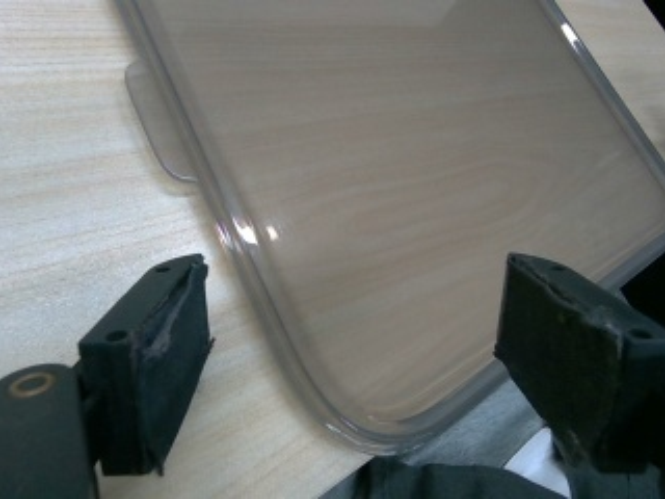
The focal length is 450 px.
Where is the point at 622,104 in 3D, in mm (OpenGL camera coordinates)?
(221, 110, -347)

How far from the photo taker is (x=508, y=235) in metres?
0.213

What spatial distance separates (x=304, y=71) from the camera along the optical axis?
7.25 inches

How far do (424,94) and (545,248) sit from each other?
0.097 m

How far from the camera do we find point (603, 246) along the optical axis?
0.260 meters

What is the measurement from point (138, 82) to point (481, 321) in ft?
0.494

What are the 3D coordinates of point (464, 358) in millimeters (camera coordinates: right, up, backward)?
(48, -40, -167)

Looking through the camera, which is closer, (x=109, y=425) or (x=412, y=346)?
(x=109, y=425)

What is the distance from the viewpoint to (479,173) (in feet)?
0.726

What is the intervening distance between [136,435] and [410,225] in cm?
13.5

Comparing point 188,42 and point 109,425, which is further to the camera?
point 188,42

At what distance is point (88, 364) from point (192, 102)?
0.360 ft

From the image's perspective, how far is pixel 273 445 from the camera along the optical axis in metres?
0.120

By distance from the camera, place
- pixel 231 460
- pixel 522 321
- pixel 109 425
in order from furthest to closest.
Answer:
pixel 231 460
pixel 522 321
pixel 109 425

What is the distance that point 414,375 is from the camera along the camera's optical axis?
0.496 ft

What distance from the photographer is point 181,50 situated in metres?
0.155

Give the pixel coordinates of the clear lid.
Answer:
(420, 188)

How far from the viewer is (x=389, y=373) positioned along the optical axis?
14.6cm
